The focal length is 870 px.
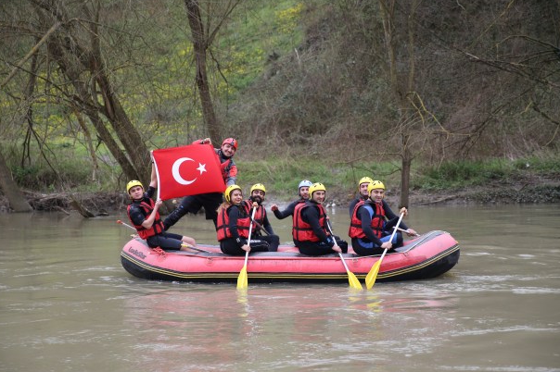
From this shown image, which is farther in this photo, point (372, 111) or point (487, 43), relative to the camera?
point (372, 111)

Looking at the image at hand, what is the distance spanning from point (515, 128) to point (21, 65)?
10801mm

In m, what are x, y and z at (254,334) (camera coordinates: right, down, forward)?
(-0.21, 1.23, 7.19)

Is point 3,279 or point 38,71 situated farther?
point 38,71

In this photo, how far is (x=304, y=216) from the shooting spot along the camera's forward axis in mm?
9883

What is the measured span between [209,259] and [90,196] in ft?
36.8

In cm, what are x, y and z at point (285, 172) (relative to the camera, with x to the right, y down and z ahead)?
(13, -33, 2164)

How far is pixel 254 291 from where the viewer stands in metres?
9.31

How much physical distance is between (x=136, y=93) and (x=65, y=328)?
8748 millimetres

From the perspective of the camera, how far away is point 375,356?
6.41 metres

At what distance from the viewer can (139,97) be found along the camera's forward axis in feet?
52.7

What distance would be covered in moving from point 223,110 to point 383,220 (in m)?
13.3

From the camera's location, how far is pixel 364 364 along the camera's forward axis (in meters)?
6.21

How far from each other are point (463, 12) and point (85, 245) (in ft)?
39.6

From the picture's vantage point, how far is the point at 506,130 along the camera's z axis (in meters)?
18.9

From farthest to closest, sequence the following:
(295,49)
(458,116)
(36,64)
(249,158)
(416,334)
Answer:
(295,49) → (249,158) → (458,116) → (36,64) → (416,334)

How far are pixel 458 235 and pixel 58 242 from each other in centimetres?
646

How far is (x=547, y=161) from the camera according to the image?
2019cm

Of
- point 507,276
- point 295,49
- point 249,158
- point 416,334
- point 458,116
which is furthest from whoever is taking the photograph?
point 295,49

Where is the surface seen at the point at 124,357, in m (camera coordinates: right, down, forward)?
(-1.16, 1.29, 6.53)

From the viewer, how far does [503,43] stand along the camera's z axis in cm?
1826

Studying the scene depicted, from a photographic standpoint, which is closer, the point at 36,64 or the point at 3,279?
the point at 3,279

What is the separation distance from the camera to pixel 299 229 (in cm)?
995
